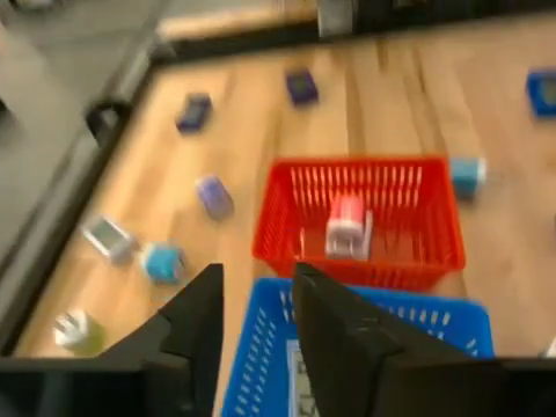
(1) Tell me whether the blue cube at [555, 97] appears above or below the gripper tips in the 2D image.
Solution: above
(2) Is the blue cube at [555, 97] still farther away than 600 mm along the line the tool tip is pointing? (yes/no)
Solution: no
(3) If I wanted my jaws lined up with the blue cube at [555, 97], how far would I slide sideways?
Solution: right: 0.325 m
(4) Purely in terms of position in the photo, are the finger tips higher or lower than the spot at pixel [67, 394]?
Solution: higher
